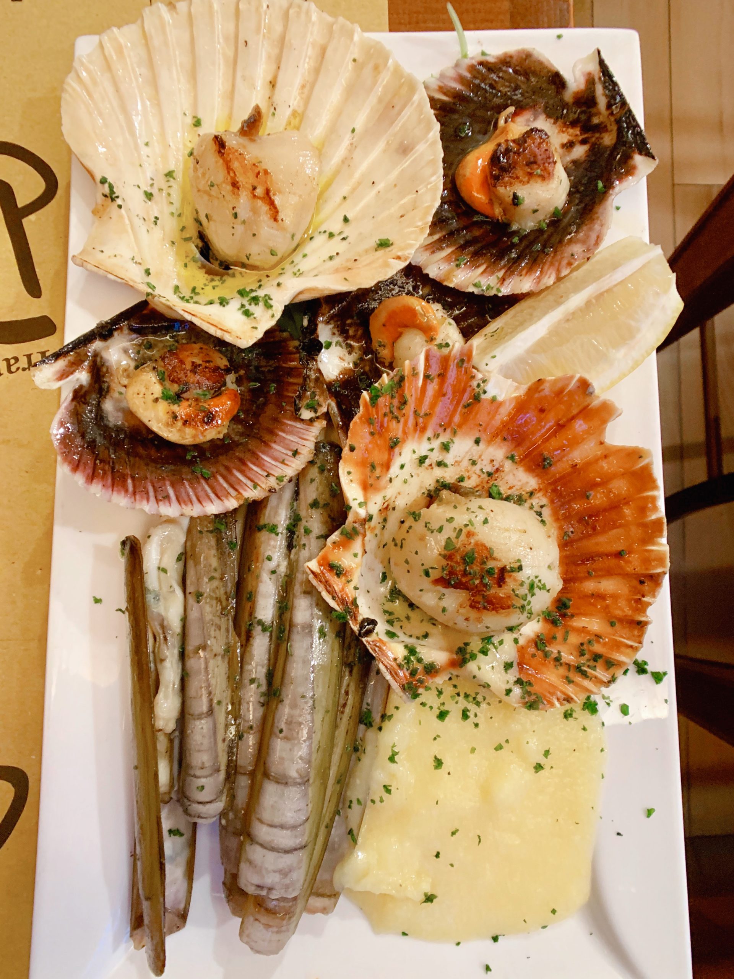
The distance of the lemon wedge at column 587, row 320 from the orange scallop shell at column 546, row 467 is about 4.5 cm.
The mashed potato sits 23.2 cm from the camera.
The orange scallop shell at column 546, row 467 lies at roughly 22.9 cm from the camera.
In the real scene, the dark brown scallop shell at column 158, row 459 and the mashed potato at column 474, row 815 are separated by 14.2 cm, point to point.
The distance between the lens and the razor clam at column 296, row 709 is 21.9 cm.
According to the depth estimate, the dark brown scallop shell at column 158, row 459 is 22.7 cm from the camera.
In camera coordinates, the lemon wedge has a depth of 22.9 cm.
